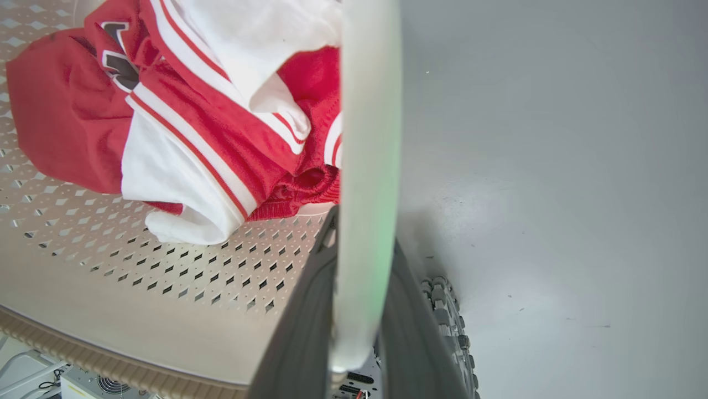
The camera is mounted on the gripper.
- Find the depth of pixel <543, 244>.
- 241mm
- Find the depth of pixel <119, 218>.
- 244mm
- Find the depth of pixel <314, 176>.
- 217mm
- Find the depth of pixel <605, 165>.
- 209mm
- Find the depth of pixel <428, 247>.
- 269mm
- Find the depth of pixel <584, 331>.
- 266mm
- Pixel <290, 142> is how far from the camera?
- 185mm
